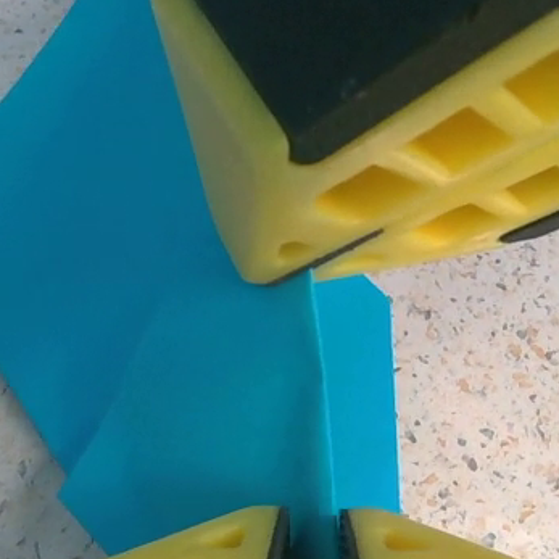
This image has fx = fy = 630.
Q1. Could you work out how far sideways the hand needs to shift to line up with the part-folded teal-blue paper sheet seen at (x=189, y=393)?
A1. Maybe 0.022 meters left.

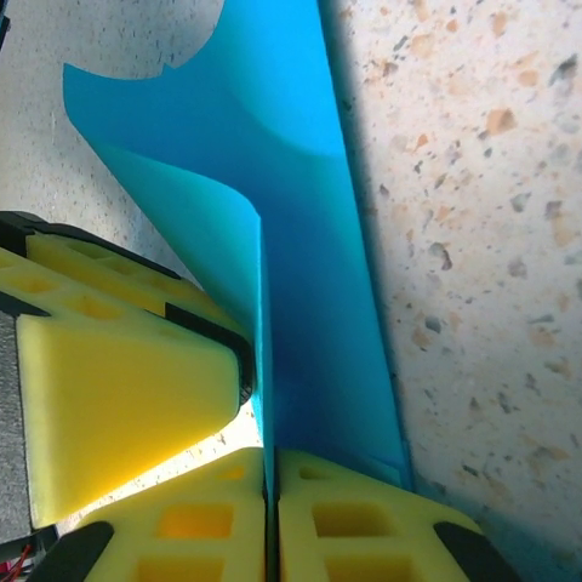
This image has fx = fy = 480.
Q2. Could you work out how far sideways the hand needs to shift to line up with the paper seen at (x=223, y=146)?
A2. Maybe 0.011 meters left.

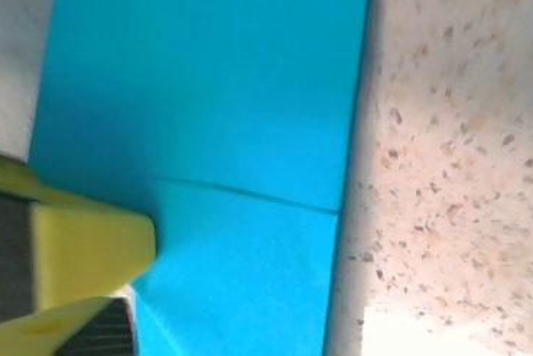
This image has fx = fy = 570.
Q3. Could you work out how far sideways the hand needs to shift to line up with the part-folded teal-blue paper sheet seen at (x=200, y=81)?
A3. Maybe 0.042 meters left.

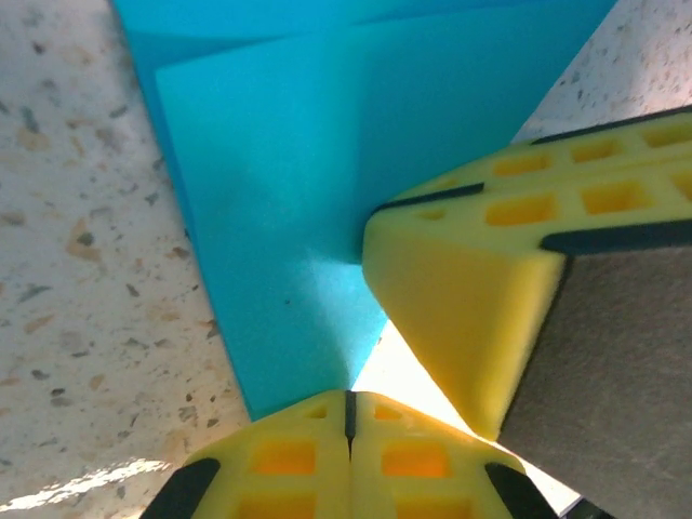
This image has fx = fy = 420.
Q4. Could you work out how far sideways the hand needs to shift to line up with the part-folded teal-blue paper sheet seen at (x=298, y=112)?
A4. Maybe 0.009 meters left.

